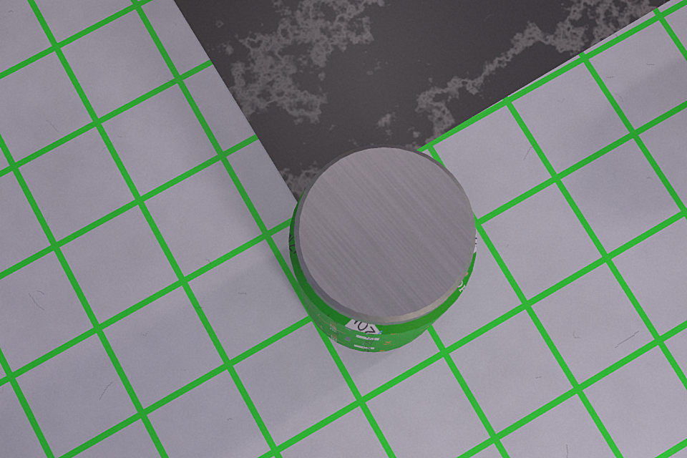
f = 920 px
Operator: For the jar at [381, 245] and pixel [637, 169], whose distance to the camera is larger?
a. pixel [637, 169]
b. the jar at [381, 245]
Robot: a
Operator: I'm trying to figure out if pixel [423, 249] or pixel [481, 250] is closer to the camera. Which?
a. pixel [423, 249]
b. pixel [481, 250]
Robot: a
Operator: Measure the jar at [381, 245] to pixel [606, 332], straight line.
a. 38 centimetres
b. 9 centimetres
c. 4 centimetres
d. 19 centimetres
Robot: d
Operator: Hey, which is nearer the camera, pixel [606, 332] or pixel [381, 226]?
a. pixel [381, 226]
b. pixel [606, 332]
Robot: a
Operator: Calculate the distance from pixel [381, 226] to pixel [581, 297].
a. 18 centimetres
b. 10 centimetres
Robot: a
Operator: Depth to pixel [418, 159], please.
a. 17 centimetres
b. 74 centimetres
c. 8 centimetres
d. 36 centimetres
Robot: d
Operator: At what distance from the camera does pixel [581, 297] appear?
a. 49 centimetres
b. 30 centimetres
c. 18 centimetres
d. 79 centimetres
Robot: a
Operator: Compute the norm of the vector from pixel [481, 250] to pixel [423, 249].
a. 8 centimetres
b. 15 centimetres
Robot: b
